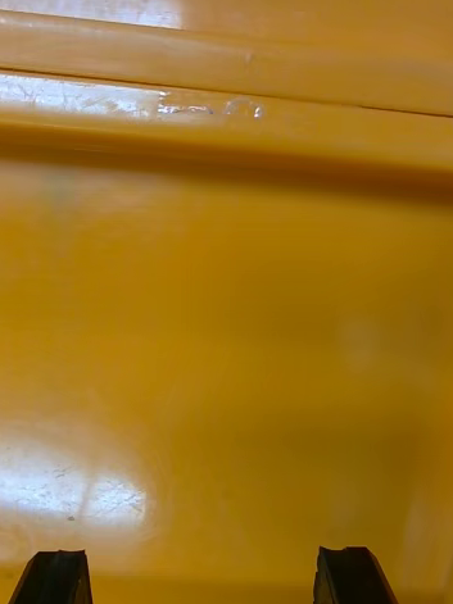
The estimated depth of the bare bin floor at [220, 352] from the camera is 243 millimetres.
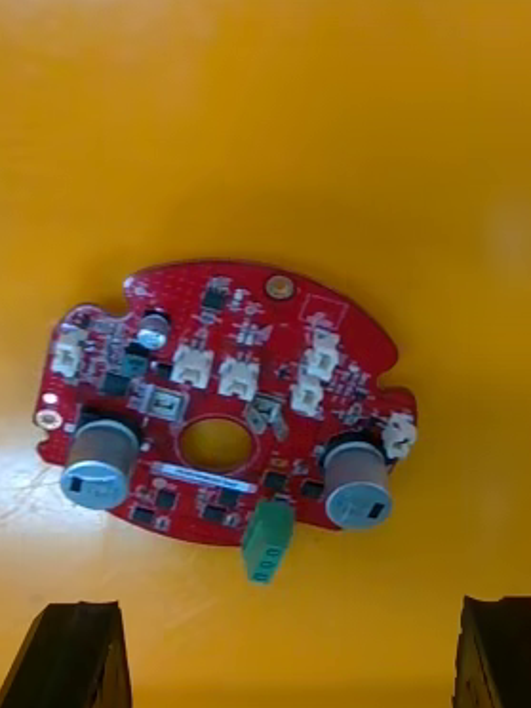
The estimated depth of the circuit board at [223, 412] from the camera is 188 millimetres.
